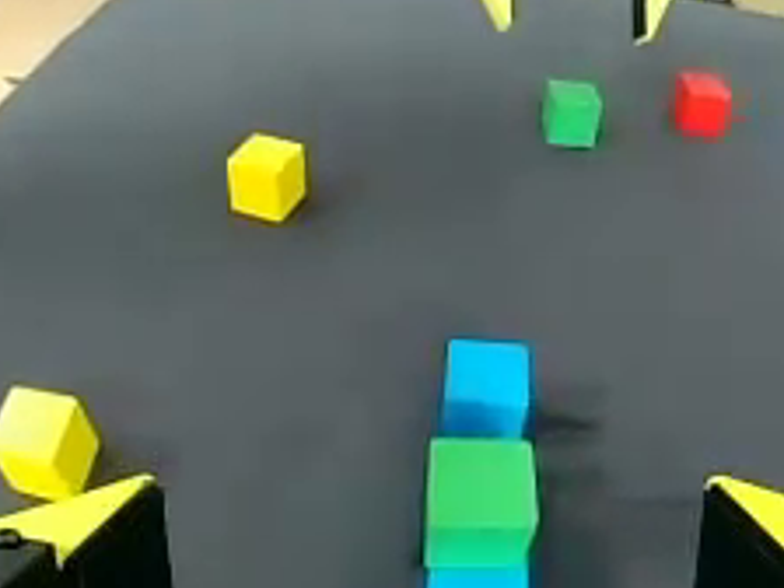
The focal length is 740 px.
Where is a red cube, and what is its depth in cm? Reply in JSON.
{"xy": [698, 99], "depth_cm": 46.2}
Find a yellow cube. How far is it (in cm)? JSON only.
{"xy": [43, 439], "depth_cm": 22.4}
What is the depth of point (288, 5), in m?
0.589
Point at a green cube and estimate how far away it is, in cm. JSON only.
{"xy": [481, 509], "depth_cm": 19.3}
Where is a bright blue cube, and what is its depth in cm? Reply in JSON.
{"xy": [488, 376], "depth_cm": 26.8}
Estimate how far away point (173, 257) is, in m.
0.347
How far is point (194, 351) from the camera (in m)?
0.302
